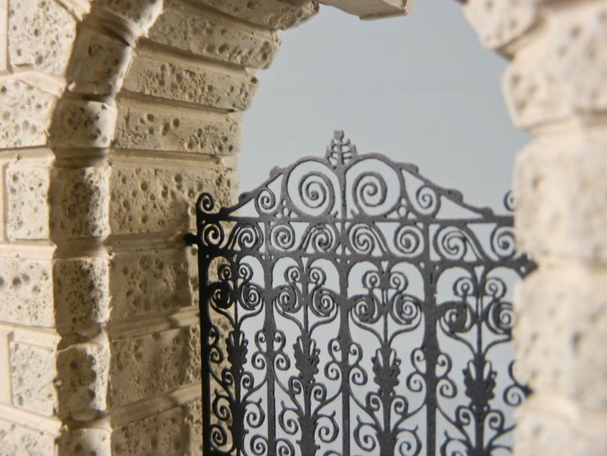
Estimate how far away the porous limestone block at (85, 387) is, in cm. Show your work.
Edges: (82, 343), (81, 422)
Physical size ≈ 3.3 cm
Size in the image = √((82 - 81)² + (422 - 343)²) = 79 px
Focal length ≈ 670 px
Depth = focal length × physical size / size in the image = 670 × 3.3 / 79 = 28.0 cm
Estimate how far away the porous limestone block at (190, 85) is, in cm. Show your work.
Edges: (129, 70), (254, 92)
Physical size ≈ 5.9 cm
Size in the image = √((254 - 129)² + (92 - 70)²) = 127 px
Depth = focal length × physical size / size in the image = 670 × 5.9 / 127 = 31.1 cm
